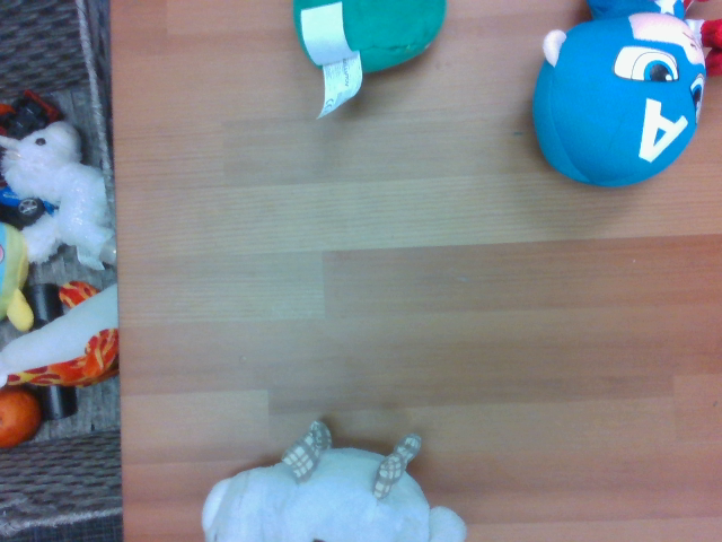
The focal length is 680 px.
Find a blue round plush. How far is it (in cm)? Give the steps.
Pixel: (592, 112)
Endpoints: (542, 66), (686, 145)
Size in the image = sqrt((686 - 542)^2 + (145 - 66)^2) = 164 px
Physical size: about 8.6 cm
Depth = focal length * physical size / size in the image = 680 * 8.6 / 164 = 35.7 cm
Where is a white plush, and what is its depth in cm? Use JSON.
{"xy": [43, 168], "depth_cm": 83.4}
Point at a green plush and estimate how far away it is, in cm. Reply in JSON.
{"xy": [389, 31], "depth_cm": 41.1}
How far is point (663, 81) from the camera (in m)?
0.350
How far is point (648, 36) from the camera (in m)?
0.354
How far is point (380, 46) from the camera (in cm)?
41.3
